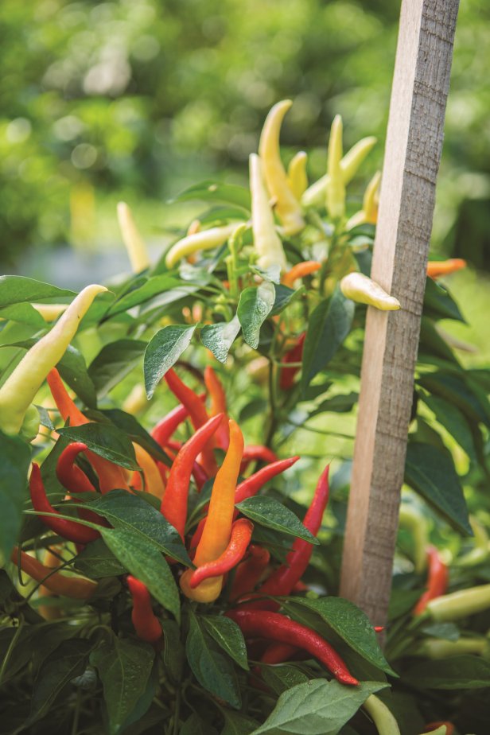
How long do you think the red chili pepper at (x=297, y=552) is, in mm? Digits only. 80
The yellow chili pepper at (x=217, y=521) — how long is it, in mm? Digits only. 82
